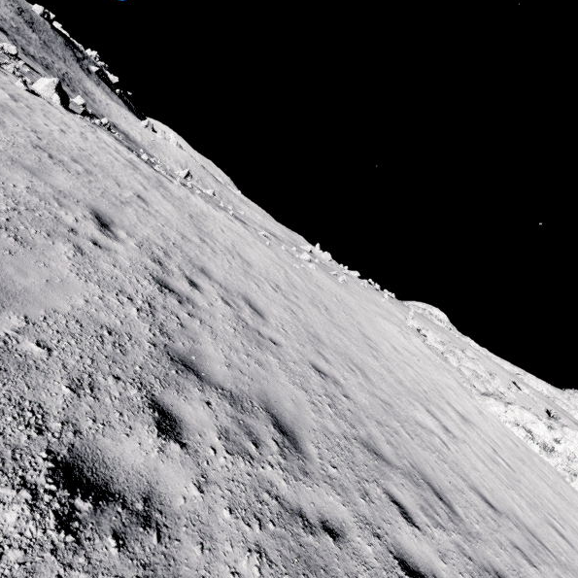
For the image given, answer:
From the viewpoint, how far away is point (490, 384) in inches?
749

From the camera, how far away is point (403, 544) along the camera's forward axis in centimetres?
426

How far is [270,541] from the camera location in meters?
2.96

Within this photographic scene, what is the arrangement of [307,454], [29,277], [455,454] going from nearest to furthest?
[29,277]
[307,454]
[455,454]

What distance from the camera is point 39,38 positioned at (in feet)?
232

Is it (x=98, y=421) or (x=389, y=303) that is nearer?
(x=98, y=421)

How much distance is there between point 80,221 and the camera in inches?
238

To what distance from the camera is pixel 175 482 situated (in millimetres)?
2811

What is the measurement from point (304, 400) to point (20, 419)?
14.4 feet

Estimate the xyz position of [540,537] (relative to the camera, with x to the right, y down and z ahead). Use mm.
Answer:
(6597, 6525, 8060)

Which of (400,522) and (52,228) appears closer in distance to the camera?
(400,522)

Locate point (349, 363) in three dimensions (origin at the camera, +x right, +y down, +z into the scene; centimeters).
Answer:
(190, 236, 976)

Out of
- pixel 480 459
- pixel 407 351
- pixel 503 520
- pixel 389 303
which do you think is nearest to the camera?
pixel 503 520

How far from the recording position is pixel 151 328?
15.1 feet

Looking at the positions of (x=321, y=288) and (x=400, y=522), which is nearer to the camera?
(x=400, y=522)

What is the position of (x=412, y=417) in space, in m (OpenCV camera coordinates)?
(3.77, 3.92, 9.43)

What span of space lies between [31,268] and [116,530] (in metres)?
3.36

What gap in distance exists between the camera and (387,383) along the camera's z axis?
10543mm

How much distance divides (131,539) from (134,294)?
361 centimetres

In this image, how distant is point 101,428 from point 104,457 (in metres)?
0.28

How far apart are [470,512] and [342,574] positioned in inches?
200

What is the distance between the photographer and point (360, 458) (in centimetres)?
549

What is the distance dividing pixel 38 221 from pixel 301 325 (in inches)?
271
